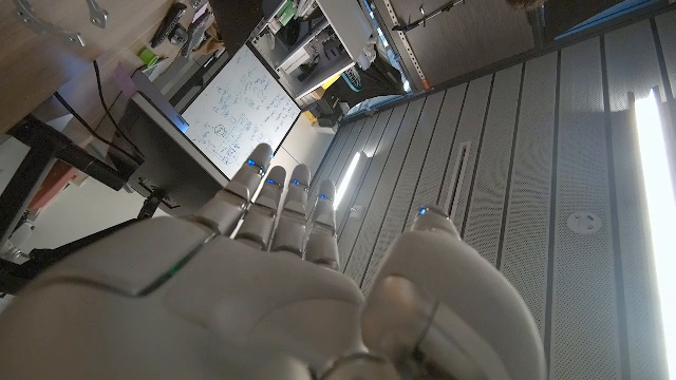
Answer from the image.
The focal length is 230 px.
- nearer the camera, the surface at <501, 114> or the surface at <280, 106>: the surface at <501, 114>
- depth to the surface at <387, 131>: 2.5 metres
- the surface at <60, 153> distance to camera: 0.5 metres
